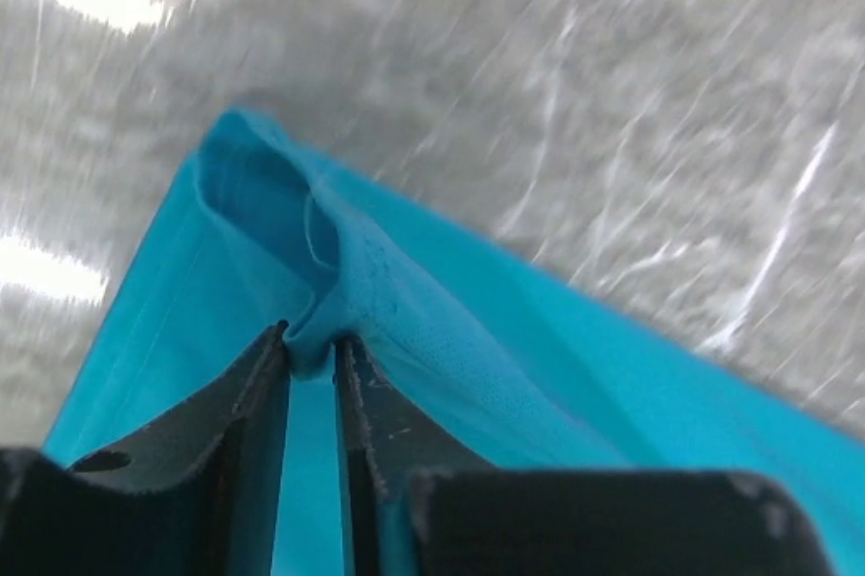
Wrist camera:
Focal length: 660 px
Straight-line range from the fingertips to the teal cloth @ column 266, row 234: 73mm.
